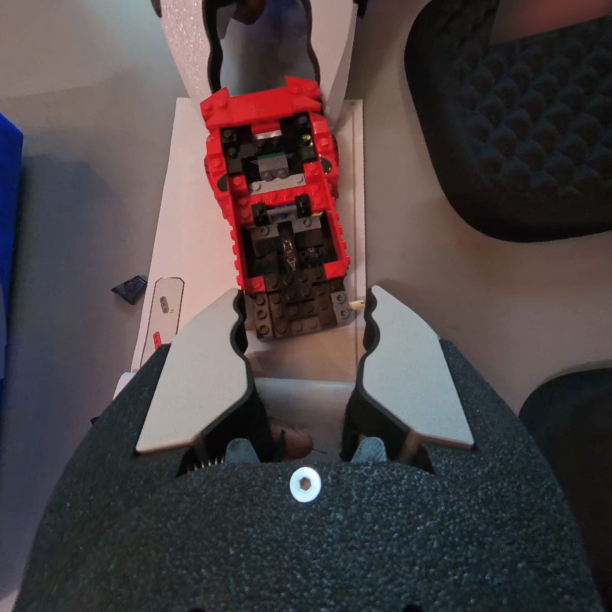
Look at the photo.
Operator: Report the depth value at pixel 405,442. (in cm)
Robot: 6.4
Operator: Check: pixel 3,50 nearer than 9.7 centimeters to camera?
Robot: nope
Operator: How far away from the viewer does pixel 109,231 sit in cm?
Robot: 16.1
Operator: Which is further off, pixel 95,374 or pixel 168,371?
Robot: pixel 95,374
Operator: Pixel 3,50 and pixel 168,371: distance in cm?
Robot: 31.4
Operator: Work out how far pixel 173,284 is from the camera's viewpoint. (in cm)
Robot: 15.2
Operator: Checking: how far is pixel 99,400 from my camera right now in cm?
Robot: 13.8
